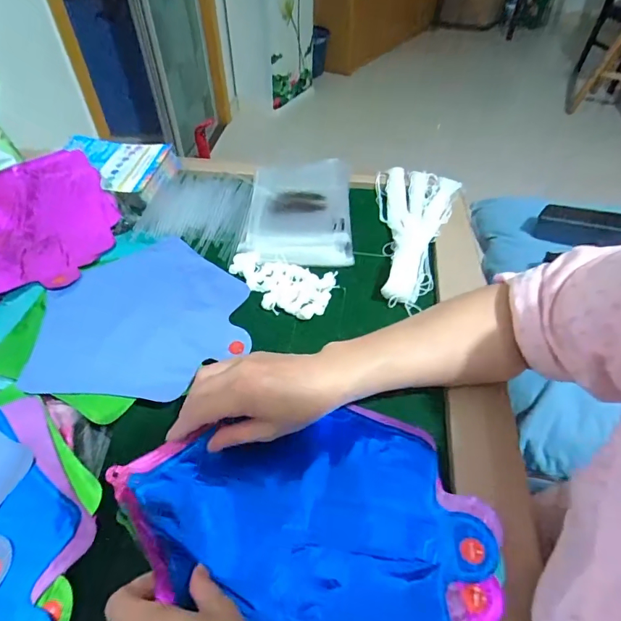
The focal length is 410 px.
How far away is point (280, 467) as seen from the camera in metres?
0.358

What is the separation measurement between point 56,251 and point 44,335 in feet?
0.504

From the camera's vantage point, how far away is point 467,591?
299 millimetres

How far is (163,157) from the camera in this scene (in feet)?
2.029

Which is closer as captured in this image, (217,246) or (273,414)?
(273,414)

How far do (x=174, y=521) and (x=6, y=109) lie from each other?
183.3 centimetres

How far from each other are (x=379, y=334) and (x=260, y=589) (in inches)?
8.42

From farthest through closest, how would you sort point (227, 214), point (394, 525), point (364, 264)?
1. point (227, 214)
2. point (364, 264)
3. point (394, 525)

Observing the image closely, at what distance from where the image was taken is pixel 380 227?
0.652 meters

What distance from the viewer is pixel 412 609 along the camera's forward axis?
298 millimetres

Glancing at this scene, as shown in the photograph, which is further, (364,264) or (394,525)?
(364,264)

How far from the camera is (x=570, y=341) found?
1.074 ft

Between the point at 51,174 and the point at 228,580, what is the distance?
1.955 feet

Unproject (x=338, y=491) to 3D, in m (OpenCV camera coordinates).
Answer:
(0.021, 0.145, 0.348)

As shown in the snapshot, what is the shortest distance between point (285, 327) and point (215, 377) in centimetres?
14.8

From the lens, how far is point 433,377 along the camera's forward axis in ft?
1.211

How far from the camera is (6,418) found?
36.4 centimetres

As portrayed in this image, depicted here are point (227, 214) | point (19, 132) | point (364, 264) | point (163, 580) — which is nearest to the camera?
point (163, 580)

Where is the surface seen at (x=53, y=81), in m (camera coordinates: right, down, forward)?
(-0.946, -0.845, 1.401)

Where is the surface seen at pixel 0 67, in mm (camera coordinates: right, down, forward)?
(-1109, -868, 1342)

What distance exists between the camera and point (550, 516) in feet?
1.594

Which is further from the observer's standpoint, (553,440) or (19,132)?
(19,132)

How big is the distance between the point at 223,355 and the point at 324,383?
12.2cm
